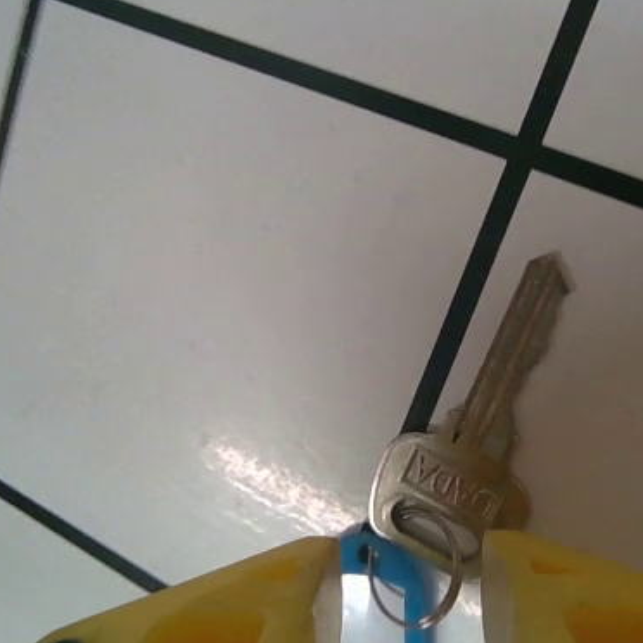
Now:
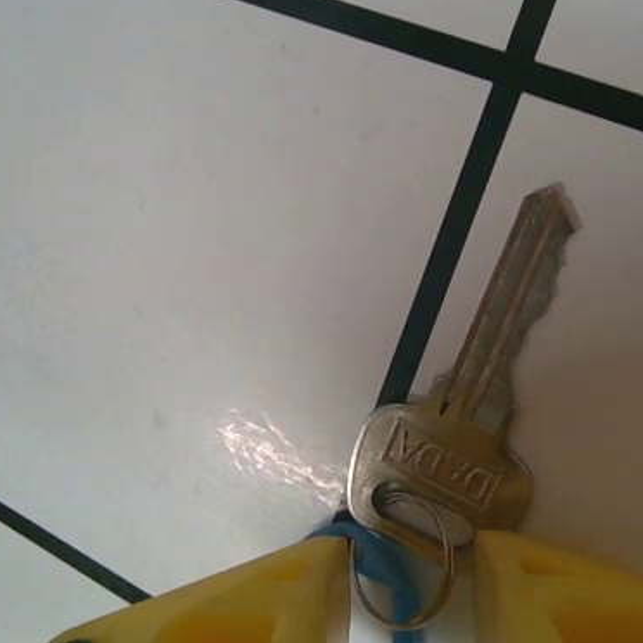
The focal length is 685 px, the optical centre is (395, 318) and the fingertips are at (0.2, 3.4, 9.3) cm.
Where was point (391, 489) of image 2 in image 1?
[407, 507]
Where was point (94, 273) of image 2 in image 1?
[151, 311]
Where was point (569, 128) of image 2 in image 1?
[572, 202]
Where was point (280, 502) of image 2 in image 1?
[314, 514]
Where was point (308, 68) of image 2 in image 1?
[350, 142]
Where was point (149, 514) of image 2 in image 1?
[194, 525]
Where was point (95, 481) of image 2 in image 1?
[145, 495]
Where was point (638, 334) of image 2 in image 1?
[622, 380]
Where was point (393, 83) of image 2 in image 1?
[422, 158]
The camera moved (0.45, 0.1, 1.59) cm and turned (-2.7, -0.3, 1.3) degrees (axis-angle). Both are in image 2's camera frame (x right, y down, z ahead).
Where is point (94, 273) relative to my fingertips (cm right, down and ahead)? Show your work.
Same point in image 1: (151, 311)
Lens distortion: small
Corrected for the turn = (151, 311) rotated by (2.7, 0.3, -1.3) degrees = (154, 284)
Parallax in x = 154 - 94 = 60 px
Pixels from centre = 154 - 395 = -241 px
Depth = (focal length * move right - pixels from centre * move ahead) / parallax = (685 * 0.45 - (-241) * 1.59) / 60 = (308.25 - (-383.19)) / 60 = 691.44 / 60 = 11.5 cm
Right of the camera = (x - centre x) * depth / focal length = (94 - 395) * 11.5 / 685 = -5.1 cm
Down from the camera = (y - centre y) * depth / focal length = (273 - 318) * 11.5 / 685 = -0.8 cm
Offset = (right, down, depth) - fingertips = (-5.1, -0.8, 11.5) - (0.2, 3.4, 9.3) = (-5.3, -4.2, 2.2) cm
Between the fingers? no
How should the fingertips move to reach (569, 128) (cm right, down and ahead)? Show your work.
Same point in image 1: (572, 202)
Lens distortion: small
Corrected for the turn = (572, 202) rotated by (2.7, 0.3, -1.3) degrees = (574, 164)
Parallax in y = 164 - 128 = 36 px
Pixels from centre = 164 - 318 = -154 px
Depth = (focal length * move down - pixels from centre * move ahead) / parallax = (685 * 0.1 - (-154) * 1.59) / 36 = (68.5 - (-244.86)) / 36 = 313.36 / 36 = 8.7 cm
Right of the camera = (x - centre x) * depth / focal length = (569 - 395) * 8.7 / 685 = 2.2 cm
Down from the camera = (y - centre y) * depth / focal length = (128 - 318) * 8.7 / 685 = -2.4 cm
Offset = (right, down, depth) - fingertips = (2.2, -2.4, 8.7) - (0.2, 3.4, 9.3) = (2.0, -5.8, -0.6) cm
Between the fingers? no
